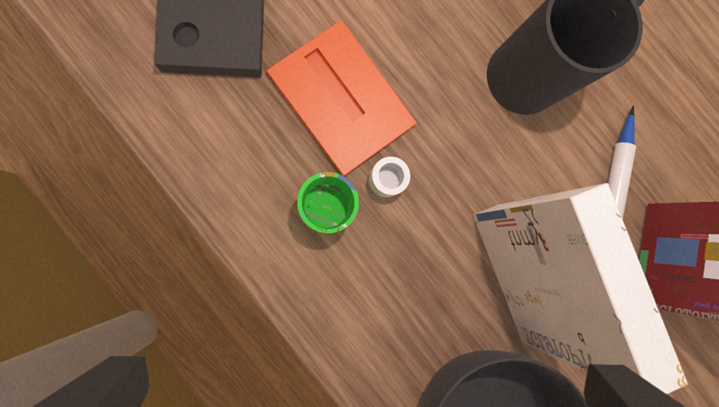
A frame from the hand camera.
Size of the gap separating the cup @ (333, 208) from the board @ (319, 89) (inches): 0.3 inches
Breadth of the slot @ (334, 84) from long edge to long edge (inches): 0.6 inches
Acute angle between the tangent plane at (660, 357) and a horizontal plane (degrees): 0 deg
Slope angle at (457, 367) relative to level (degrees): 86 deg
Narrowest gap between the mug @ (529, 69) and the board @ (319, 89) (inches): 2.9 inches
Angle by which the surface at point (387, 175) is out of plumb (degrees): 90 deg
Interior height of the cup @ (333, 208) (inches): 1.4 inches
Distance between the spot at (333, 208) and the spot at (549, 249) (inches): 6.7 inches
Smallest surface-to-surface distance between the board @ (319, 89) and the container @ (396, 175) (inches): 0.3 inches
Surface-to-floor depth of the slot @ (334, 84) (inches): 0.3 inches
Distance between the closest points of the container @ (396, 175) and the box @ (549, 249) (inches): 2.5 inches
